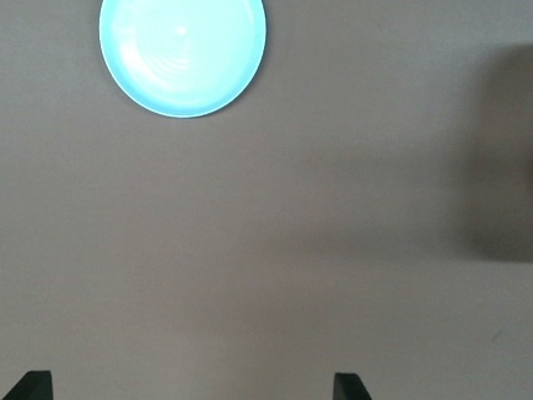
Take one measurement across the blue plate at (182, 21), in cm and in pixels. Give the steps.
Real size ≈ 18.4 cm
Edge pixels: (100, 28), (265, 28)
Size in pixels = 265 − 100 = 165 px
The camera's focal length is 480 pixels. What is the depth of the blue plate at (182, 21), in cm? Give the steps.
Depth = focal length × real size / size in pixels = 480 × 18.4 / 165 = 53.5 cm
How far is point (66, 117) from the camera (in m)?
0.568
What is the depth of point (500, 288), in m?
0.600
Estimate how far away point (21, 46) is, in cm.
55.0
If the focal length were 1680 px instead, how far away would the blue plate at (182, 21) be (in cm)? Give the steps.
Depth = focal length × real size / size in pixels = 1680 × 18.4 / 165 = 187.3 cm
